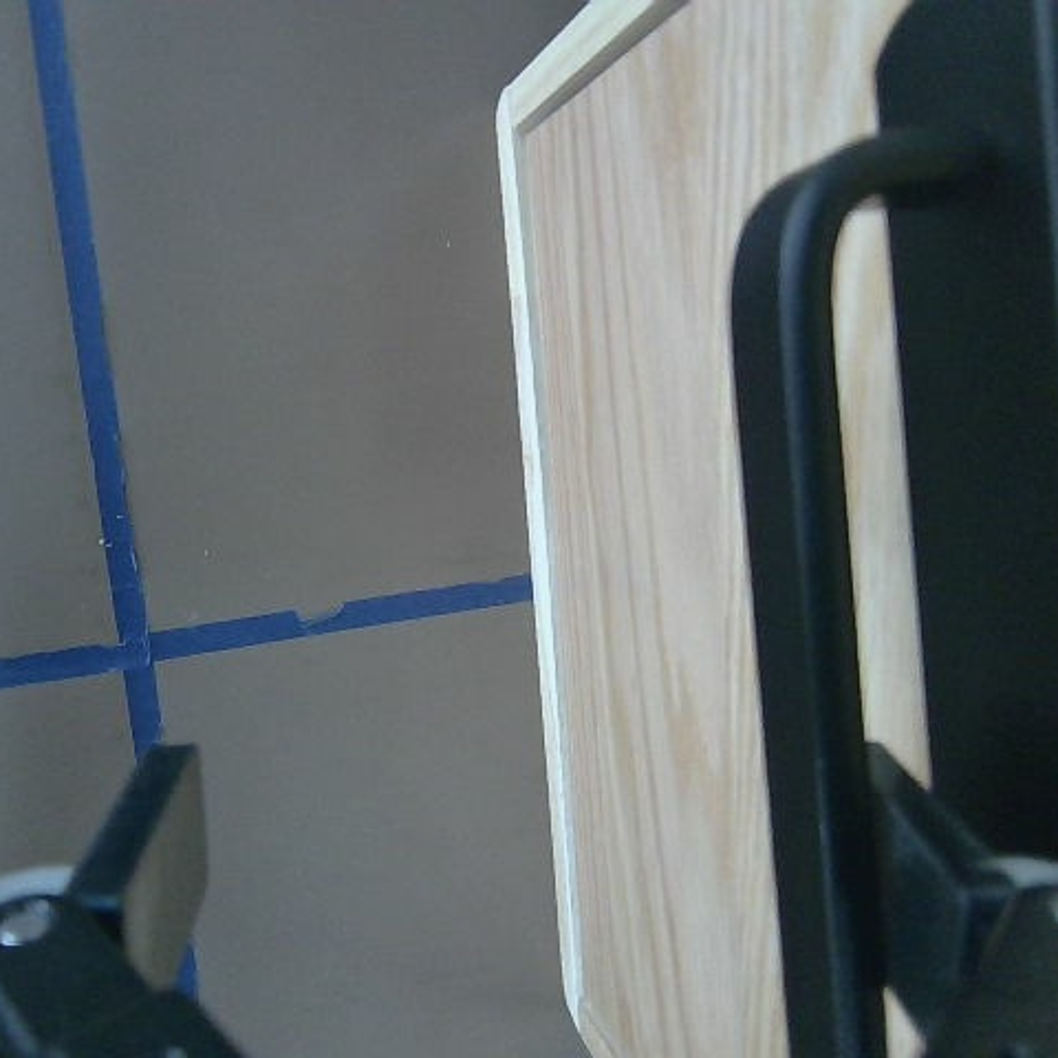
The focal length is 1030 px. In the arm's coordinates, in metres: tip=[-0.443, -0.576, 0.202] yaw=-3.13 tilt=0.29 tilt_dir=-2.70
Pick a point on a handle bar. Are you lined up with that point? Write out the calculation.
Handle bar: at (803, 552)
Going straight down, the gripper lands at: (331, 594)
Error right in the image ≈ 0.027 m
Error up in the image ≈ 0.037 m
Image right, in the arm's axes = (cos(yaw), sin(yaw)) = (cos(-3.13), sin(-3.13)) = (-1.000, -0.012)
Image up, in the arm's axes = (-sin(yaw), cos(yaw)) = (0.012, -1.000)
Move = error right × image right + error up × image up = 0.027 × (-1.000, -0.012) + 0.037 × (0.012, -1.000) = (-0.027, -0.037) m
Goal = tip + move = (-0.443, -0.576) + (-0.027, -0.037) = (-0.470, -0.613) m
Length of the move = √((-0.027)² + (-0.037)²) = 0.046 m
Lined up (within 0.02 m)? 0.046 ≥ 0.02, so no
